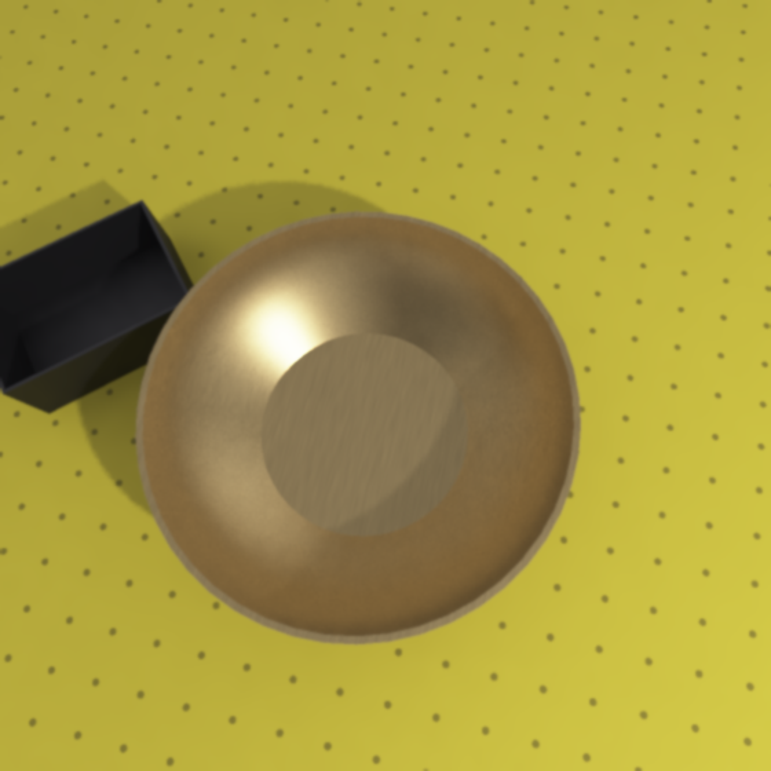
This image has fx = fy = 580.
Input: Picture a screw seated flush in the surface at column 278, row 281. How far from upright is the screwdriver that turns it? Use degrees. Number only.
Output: 52
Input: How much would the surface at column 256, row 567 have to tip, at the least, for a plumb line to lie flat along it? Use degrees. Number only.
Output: 39
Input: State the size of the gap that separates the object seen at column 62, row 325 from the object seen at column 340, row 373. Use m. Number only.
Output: 0.011
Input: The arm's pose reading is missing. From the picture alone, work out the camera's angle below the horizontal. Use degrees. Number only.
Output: 73
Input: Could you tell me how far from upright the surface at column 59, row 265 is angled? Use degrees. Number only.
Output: 0
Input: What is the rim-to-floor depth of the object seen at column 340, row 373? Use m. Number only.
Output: 0.063
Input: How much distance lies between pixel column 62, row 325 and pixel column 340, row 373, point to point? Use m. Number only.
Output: 0.202
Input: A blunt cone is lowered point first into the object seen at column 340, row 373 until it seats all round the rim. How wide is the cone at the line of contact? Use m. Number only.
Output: 0.237
